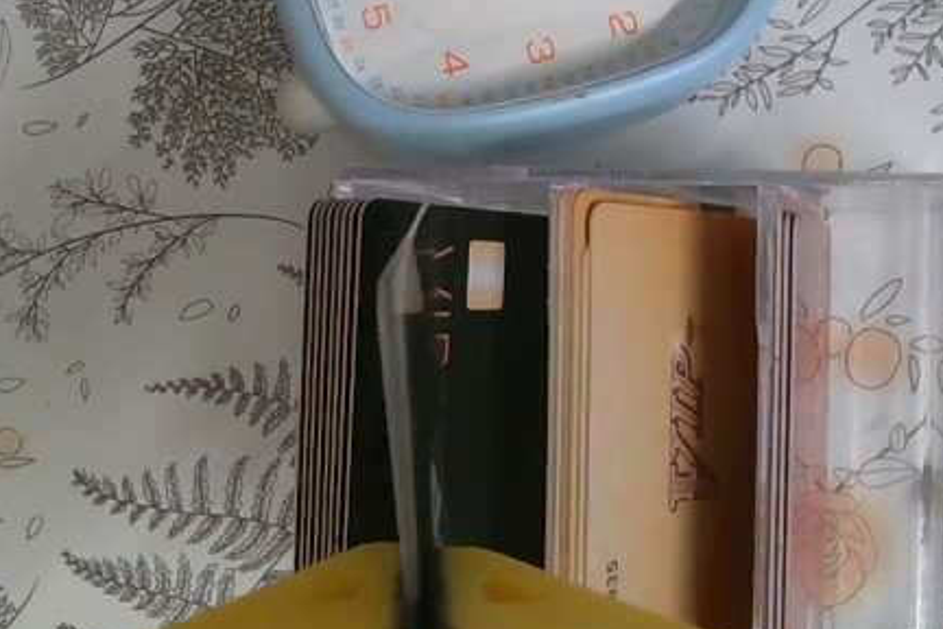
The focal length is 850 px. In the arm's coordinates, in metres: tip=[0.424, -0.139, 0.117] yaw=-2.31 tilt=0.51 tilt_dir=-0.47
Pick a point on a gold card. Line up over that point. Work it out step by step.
Gold card: at (673, 405)
Spot straight below the gripper: (456, 512)
Error right in the image ~ 0.035 m
Error up in the image ~ 0.014 m
Image right, in the arm's axes = (cos(yaw), sin(yaw)) = (cos(-2.31), sin(-2.31)) = (-0.674, -0.739)
Image up, in the arm's axes = (-sin(yaw), cos(yaw)) = (0.739, -0.674)
Move = error right * image right + error up * image up = 0.035 * (-0.674, -0.739) + 0.014 * (0.739, -0.674) = (-0.013, -0.035) m
Target = tip + move = (0.424, -0.139) + (-0.013, -0.035) = (0.411, -0.174) m
Length of the move = sqrt((-0.013)**2 + (-0.035)**2) = 0.037 m
Already lined up (within 0.02 m)? 0.037 >= 0.02, so no
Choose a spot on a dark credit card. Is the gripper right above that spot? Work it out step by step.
Dark credit card: at (496, 426)
Spot straight below the gripper: (456, 512)
Error right in the image ~ 0.006 m
Error up in the image ~ 0.012 m
Image right, in the arm's axes = (cos(yaw), sin(yaw)) = (cos(-2.31), sin(-2.31)) = (-0.674, -0.739)
Image up, in the arm's axes = (-sin(yaw), cos(yaw)) = (0.739, -0.674)
Move = error right * image right + error up * image up = 0.006 * (-0.674, -0.739) + 0.012 * (0.739, -0.674) = (0.005, -0.013) m
Target = tip + move = (0.424, -0.139) + (0.005, -0.013) = (0.429, -0.152) m
Length of the move = sqrt(0.005**2 + (-0.013)**2) = 0.014 m
Lined up (within 0.02 m)? 0.014 < 0.02, so yes
